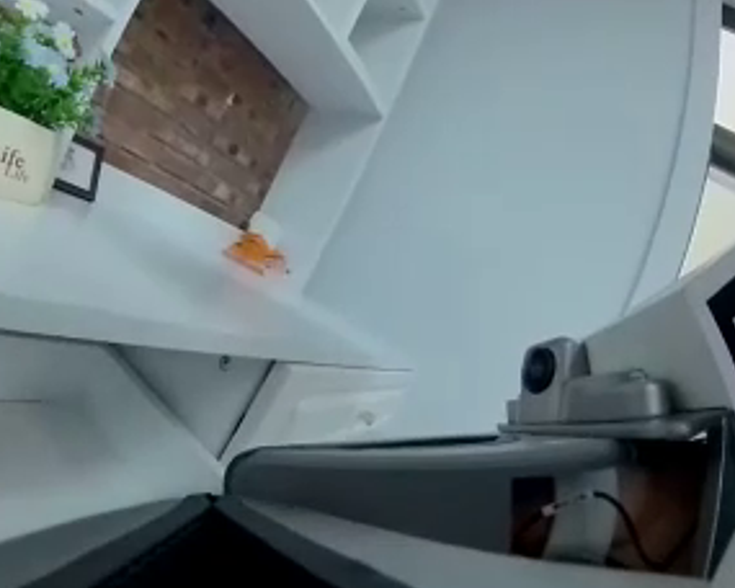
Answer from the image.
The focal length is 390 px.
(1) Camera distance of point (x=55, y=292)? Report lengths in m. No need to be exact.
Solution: I'd estimate 0.13 m.
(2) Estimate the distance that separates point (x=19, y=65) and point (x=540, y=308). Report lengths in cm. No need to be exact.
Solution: They're about 123 cm apart.
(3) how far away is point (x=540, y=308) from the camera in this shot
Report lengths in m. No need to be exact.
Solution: Somewhere near 1.15 m.
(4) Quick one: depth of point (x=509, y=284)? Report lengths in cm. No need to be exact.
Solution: 118 cm.
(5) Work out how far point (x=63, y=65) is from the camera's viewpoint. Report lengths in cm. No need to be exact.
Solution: Close to 23 cm.
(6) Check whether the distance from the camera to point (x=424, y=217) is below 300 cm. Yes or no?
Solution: Yes
